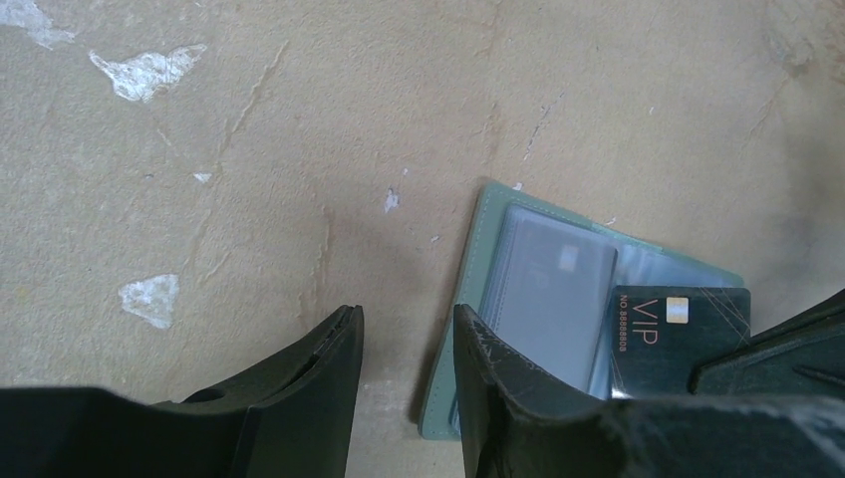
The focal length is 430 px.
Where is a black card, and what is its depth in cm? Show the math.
Pixel: (682, 326)
Opposite edges: (613, 342), (748, 342)
Size in pixels = 748 - 613 = 135 px
Real size ≈ 5.4 cm
Depth = focal length · real size / size in pixels = 430 · 5.4 / 135 = 17.2 cm
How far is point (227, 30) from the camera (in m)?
0.14
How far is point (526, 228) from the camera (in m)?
0.17
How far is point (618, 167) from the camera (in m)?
0.20
